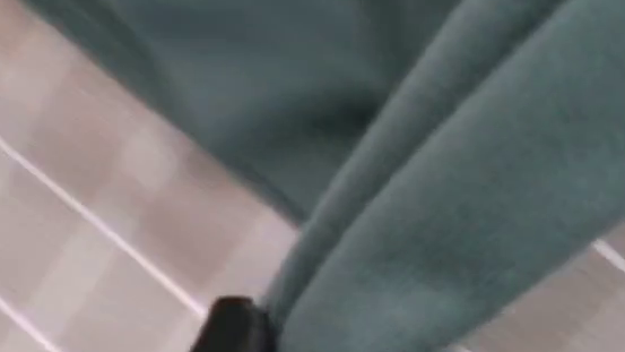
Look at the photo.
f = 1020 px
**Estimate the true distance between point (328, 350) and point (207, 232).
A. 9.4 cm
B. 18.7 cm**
B

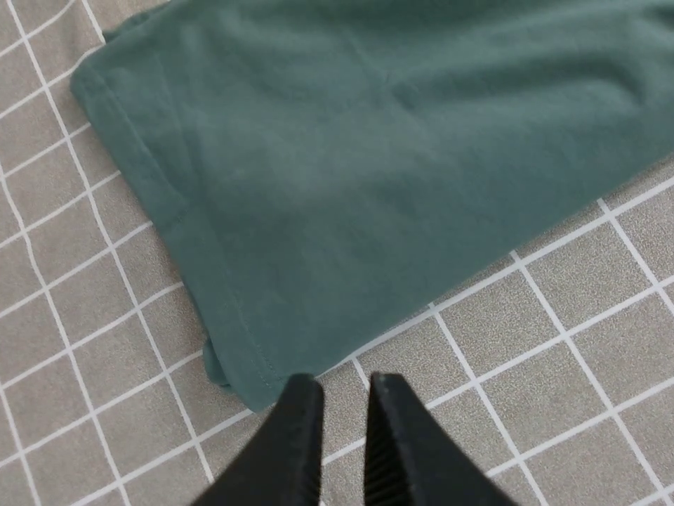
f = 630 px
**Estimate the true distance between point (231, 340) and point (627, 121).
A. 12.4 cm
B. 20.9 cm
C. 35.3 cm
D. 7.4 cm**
B

